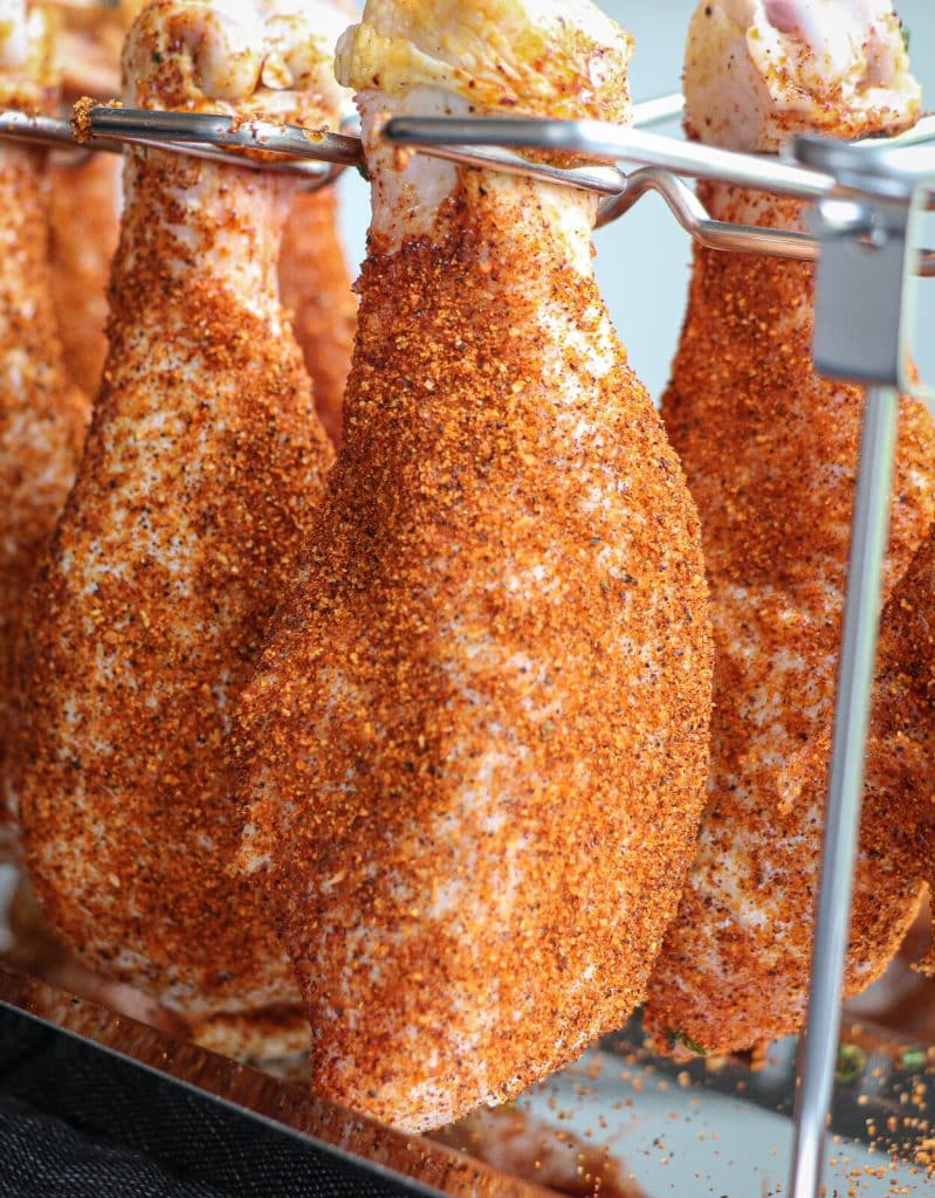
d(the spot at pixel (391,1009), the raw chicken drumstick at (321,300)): 13 cm
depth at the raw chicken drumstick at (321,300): 31 cm
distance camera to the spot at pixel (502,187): 21 cm
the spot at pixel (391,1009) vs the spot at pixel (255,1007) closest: The spot at pixel (391,1009)
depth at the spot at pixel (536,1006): 20 cm
